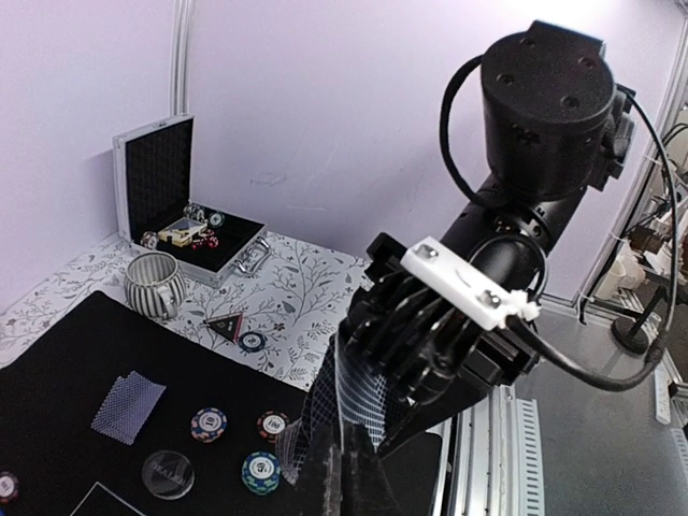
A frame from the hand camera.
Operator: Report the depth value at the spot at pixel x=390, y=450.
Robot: 6.6 in.
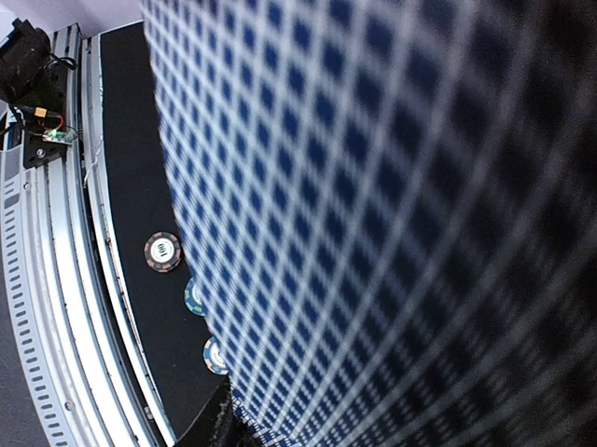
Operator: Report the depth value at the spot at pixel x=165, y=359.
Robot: 10.9 in.
